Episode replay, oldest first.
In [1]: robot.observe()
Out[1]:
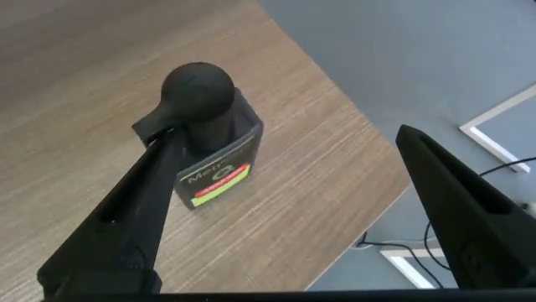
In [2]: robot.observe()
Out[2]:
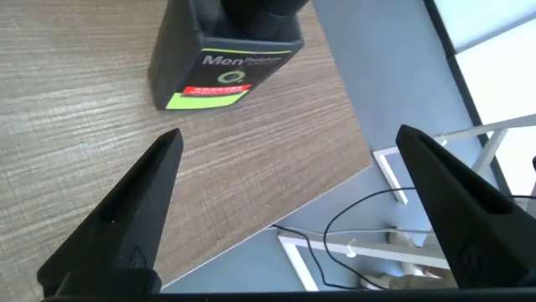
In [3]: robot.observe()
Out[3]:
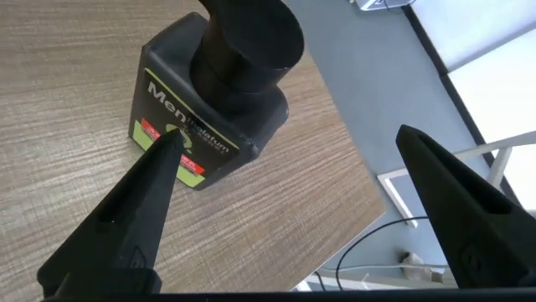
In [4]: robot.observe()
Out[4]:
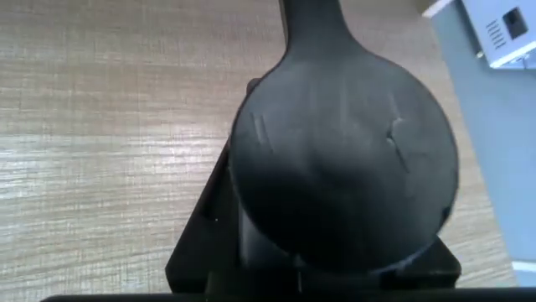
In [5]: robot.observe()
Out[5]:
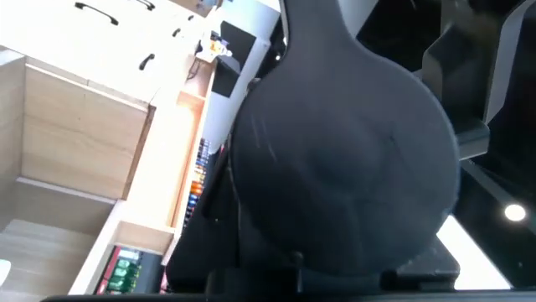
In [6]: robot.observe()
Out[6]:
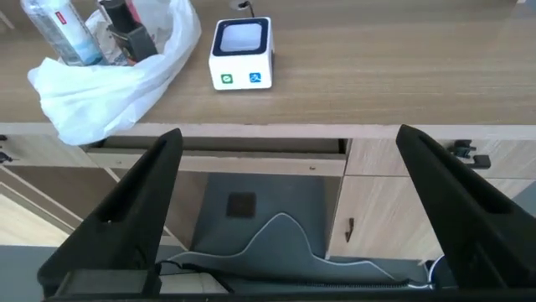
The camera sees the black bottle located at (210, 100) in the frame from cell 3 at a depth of 4.2 inches.
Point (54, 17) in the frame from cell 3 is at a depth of 7.2 inches.
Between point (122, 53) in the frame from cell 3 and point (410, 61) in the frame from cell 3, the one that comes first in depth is point (122, 53) in the frame from cell 3.
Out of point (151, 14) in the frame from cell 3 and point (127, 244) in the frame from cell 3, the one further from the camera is point (151, 14) in the frame from cell 3.
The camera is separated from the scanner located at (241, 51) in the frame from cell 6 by 16.8 inches.
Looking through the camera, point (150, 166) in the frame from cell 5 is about 42.6 inches away.
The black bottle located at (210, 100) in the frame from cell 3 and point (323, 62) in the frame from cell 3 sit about 73.7 inches from each other.
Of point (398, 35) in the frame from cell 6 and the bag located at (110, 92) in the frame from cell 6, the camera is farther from point (398, 35) in the frame from cell 6.
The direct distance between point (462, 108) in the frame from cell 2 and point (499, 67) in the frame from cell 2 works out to 18.4 inches.
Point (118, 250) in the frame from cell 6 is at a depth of 2.7 inches.
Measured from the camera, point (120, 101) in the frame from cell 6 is 15.6 inches away.
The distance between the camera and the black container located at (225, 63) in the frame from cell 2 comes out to 5.4 inches.
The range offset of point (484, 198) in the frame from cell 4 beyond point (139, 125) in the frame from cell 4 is 3.4 inches.
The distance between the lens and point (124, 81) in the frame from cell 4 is 6.8 inches.
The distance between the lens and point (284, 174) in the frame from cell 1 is 10.1 inches.
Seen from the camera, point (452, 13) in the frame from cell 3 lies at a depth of 95.5 inches.
